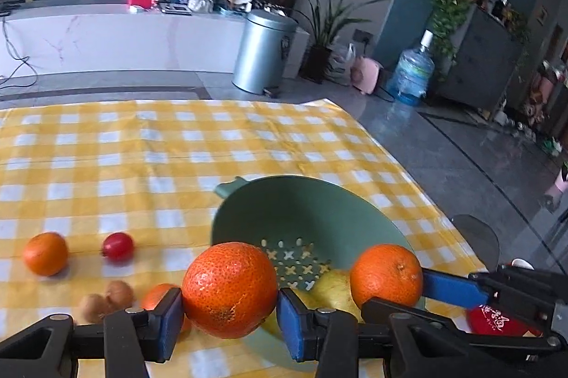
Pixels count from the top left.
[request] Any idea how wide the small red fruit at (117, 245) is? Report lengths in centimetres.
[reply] 3.2
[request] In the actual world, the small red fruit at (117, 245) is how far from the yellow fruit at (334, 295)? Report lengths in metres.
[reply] 0.201
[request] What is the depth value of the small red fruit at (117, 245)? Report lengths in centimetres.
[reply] 31.2
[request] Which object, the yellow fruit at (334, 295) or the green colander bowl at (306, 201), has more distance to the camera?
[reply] green colander bowl
